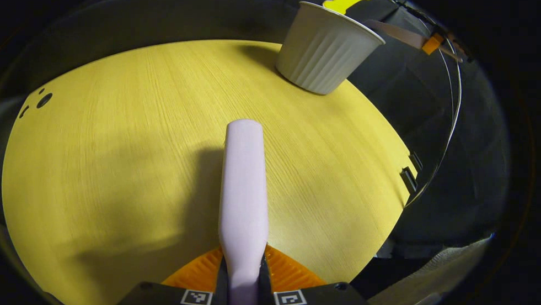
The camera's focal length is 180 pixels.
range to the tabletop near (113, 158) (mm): 135
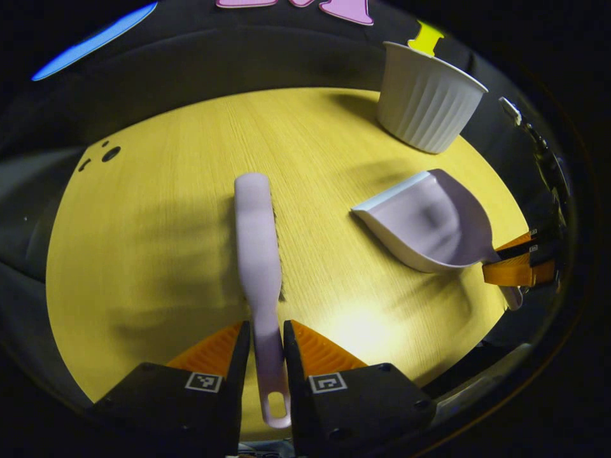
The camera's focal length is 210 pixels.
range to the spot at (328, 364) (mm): 83
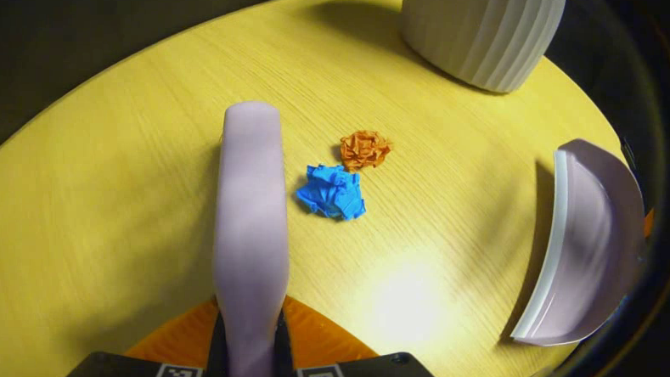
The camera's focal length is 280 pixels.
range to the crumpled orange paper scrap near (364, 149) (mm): 197
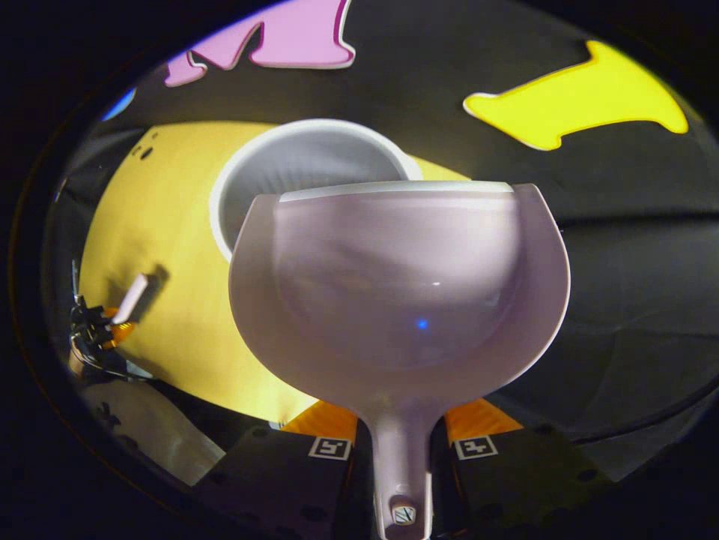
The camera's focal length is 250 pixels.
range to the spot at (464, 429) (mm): 72
